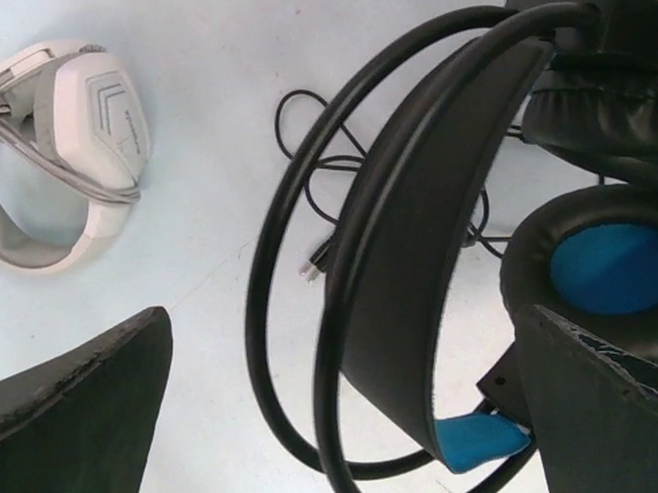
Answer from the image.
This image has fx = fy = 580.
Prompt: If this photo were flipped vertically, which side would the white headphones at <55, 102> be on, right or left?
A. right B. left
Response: B. left

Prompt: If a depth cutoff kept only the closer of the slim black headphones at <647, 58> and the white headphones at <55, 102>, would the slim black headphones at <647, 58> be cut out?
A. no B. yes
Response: A. no

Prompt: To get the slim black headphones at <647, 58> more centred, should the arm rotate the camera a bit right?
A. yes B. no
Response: A. yes

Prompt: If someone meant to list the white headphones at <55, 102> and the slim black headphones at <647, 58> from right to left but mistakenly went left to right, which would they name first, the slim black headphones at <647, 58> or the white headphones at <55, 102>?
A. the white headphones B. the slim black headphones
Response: A. the white headphones

